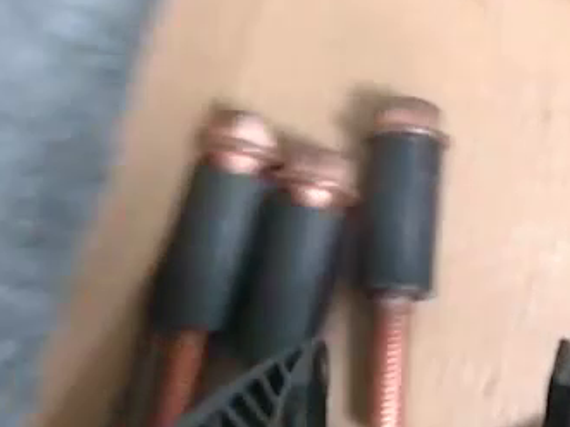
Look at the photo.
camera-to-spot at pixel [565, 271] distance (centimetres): 17.6
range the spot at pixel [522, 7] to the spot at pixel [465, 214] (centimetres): 5.8
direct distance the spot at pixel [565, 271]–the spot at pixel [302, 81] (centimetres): 7.9
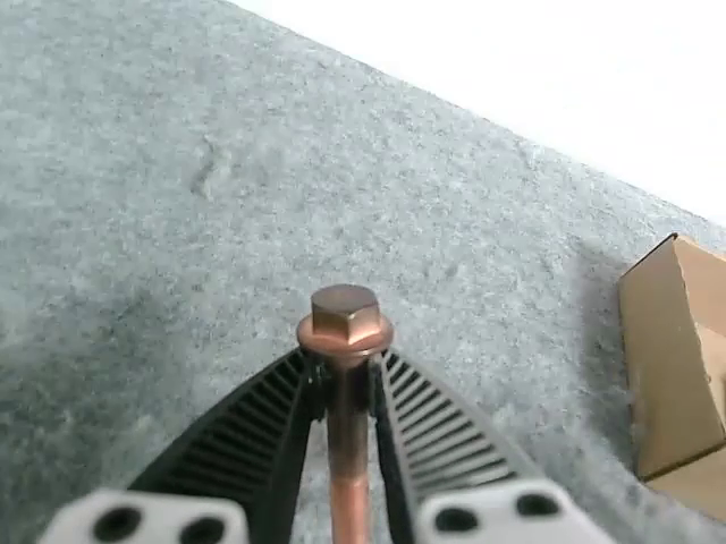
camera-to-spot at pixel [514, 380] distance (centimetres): 25.6
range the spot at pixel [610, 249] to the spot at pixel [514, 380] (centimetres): 17.0
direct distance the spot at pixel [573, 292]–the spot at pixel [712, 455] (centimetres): 12.6
